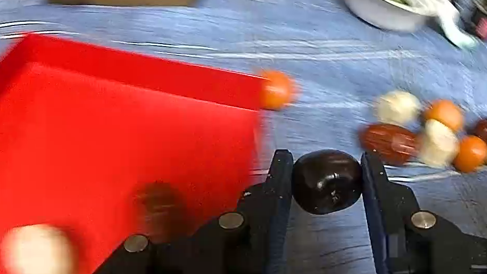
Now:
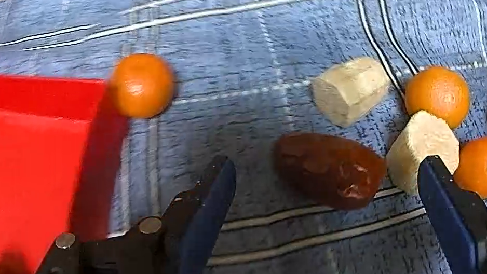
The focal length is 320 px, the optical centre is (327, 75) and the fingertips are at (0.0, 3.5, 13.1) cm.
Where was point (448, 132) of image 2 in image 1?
[451, 133]
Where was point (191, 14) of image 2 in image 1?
[290, 54]
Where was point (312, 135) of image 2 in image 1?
[385, 124]
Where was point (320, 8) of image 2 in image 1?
[371, 64]
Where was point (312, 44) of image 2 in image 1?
[368, 85]
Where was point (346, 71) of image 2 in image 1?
[394, 95]
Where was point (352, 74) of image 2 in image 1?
[397, 97]
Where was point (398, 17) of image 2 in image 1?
[418, 75]
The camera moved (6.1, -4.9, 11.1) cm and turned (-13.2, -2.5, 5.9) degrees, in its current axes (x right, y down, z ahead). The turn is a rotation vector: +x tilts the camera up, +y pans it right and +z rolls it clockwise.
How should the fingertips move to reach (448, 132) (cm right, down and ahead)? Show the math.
In image 1: (451, 133)
Lens distortion: small
Corrected for the turn = (451, 133) rotated by (13.2, 2.5, -5.9) degrees = (468, 45)
Disparity in y = 45 - 132 = -87 px
Pixels from centre = 45 - 75 = -30 px
Depth = (focal length * move down - pixels from centre * move ahead) / disparity = (320 * (-4.9) - (-30) * 11.1) / (-87) = (-1568 - (-333)) / (-87) = -1235 / (-87) = 14.2 cm
Right of the camera ~ 5.8 cm
Down from the camera ~ 2.7 cm
Offset = (right, down, depth) - fingertips = (5.8, 2.7, 14.2) - (0.0, 3.5, 13.1) = (5.8, -0.8, 1.1) cm
Would closing now pinch that exact spot? no
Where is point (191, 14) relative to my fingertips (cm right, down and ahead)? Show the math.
In image 1: (290, 54)
Lens distortion: too large to triangulate
Depth ~ 19.6 cm
Right of the camera ~ -9.0 cm
Down from the camera ~ -4.1 cm
Offset = (right, down, depth) - fingertips = (-9.0, -4.1, 19.6) - (0.0, 3.5, 13.1) = (-9.0, -7.6, 6.5) cm
Would closing now pinch that exact spot? no
